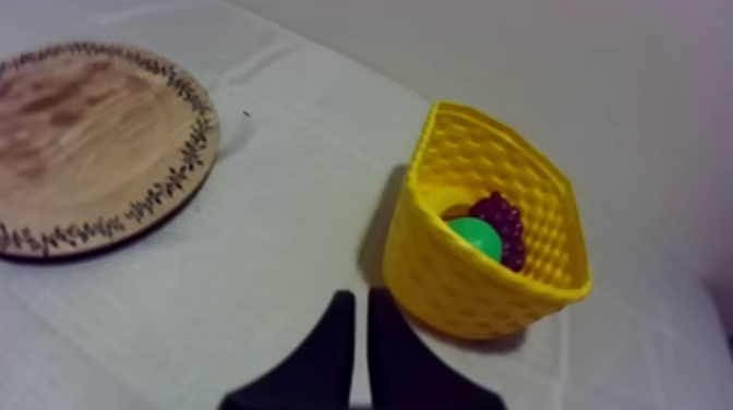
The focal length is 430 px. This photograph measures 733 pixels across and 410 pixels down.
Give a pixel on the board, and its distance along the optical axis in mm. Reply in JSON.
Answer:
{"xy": [88, 142], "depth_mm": 314}

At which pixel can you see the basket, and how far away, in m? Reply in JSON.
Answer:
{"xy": [457, 285], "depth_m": 0.294}

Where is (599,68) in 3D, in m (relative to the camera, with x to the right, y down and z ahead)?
(0.337, -0.212, 0.560)

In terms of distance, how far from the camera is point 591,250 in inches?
22.04

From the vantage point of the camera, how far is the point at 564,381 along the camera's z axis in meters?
0.36

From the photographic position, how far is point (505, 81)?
23.79 inches

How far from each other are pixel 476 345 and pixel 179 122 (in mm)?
345

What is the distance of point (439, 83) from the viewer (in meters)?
0.63

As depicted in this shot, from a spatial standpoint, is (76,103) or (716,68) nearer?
(76,103)

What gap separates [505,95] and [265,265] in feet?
1.52

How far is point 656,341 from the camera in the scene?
0.48 m

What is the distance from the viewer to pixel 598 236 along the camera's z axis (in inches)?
23.65

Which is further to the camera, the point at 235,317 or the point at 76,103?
the point at 76,103

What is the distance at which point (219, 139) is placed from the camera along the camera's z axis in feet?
1.24

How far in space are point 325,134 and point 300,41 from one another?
22.3 centimetres

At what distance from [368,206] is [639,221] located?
0.55 m

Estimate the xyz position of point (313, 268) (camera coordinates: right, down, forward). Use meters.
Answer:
(-0.052, 0.050, 0.338)

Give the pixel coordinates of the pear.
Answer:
(476, 237)

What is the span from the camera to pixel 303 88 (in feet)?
1.69

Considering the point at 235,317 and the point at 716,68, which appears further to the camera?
the point at 716,68
